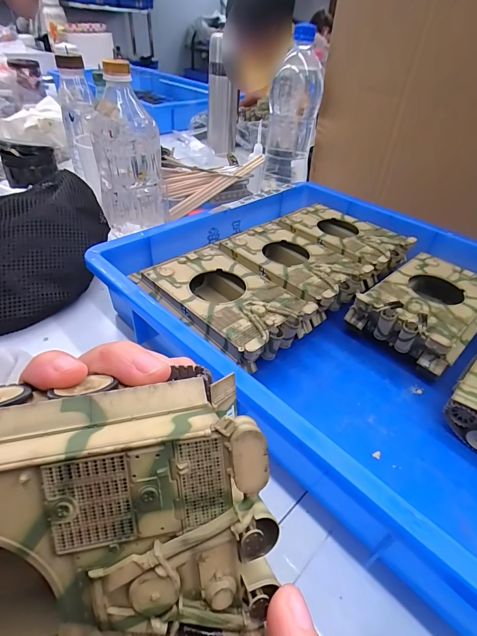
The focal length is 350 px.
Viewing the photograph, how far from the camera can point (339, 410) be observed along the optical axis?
0.300 metres

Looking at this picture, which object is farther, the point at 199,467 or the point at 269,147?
the point at 269,147

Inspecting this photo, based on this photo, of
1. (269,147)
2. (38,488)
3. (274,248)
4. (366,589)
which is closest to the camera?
(38,488)

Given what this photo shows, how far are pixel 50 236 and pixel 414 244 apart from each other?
426mm

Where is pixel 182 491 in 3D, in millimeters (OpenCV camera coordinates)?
(-15, 48, 96)

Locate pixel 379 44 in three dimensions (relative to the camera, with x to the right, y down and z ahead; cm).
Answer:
(18.0, -34.8, 44.3)

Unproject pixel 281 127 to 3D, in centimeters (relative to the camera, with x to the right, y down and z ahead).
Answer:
(6.8, -29.9, 54.7)

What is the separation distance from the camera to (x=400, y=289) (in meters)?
0.358

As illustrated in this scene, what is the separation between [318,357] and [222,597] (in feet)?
0.867

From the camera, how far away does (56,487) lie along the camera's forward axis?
0.294 feet

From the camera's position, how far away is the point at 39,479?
0.089 metres

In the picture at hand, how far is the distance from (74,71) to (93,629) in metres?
0.669

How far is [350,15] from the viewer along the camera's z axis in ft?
1.462

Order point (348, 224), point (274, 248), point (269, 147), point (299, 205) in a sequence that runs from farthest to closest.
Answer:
point (269, 147) → point (299, 205) → point (348, 224) → point (274, 248)

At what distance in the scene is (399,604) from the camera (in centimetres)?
20.5

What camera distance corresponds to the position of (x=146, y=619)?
0.322 feet

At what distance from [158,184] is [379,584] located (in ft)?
1.546

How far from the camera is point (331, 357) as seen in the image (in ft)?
1.144

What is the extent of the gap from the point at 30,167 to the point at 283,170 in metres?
0.413

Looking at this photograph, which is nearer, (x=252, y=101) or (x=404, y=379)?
(x=404, y=379)

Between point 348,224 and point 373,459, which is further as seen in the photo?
point 348,224

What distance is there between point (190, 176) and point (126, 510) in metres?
0.547

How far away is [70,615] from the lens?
3.81 inches
